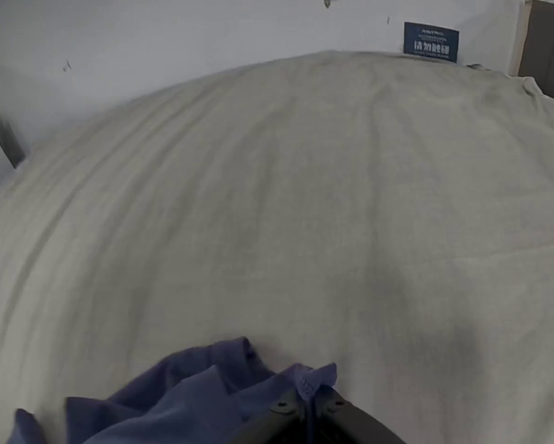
(1) How much farther than the spot at (403,169) is the spot at (416,109) from the camera?
Solution: 3.4 inches
(2) How much farther than the spot at (426,252) is the spot at (329,128) from the camera?
Solution: 5.3 inches
(3) How much farther than the spot at (431,438) is the spot at (430,164) from the camera?
Solution: 5.3 inches
(4) What is the depth value of the spot at (107,394)?
Solution: 5.1 inches
(5) How far are the spot at (430,164) and the spot at (416,109) from each other?
Solution: 5.4 inches
(6) how far the spot at (426,252) from the spot at (431,438)
Solution: 4.5 inches
(7) Judging from the image, how far is the spot at (329,128) from the spot at (403,169)?
Solution: 4.2 inches
